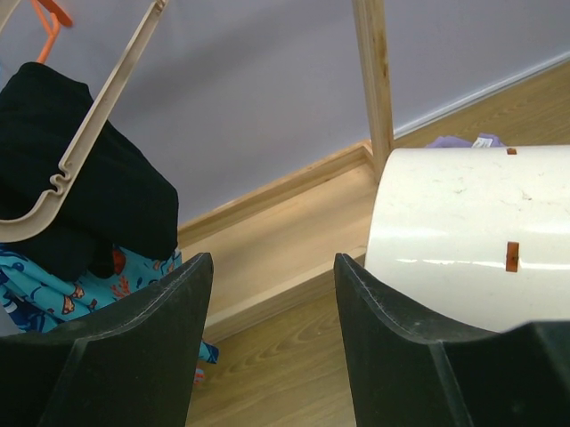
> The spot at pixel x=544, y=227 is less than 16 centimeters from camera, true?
No
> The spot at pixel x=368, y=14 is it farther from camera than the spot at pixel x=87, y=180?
Yes
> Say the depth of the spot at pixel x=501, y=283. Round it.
25 centimeters
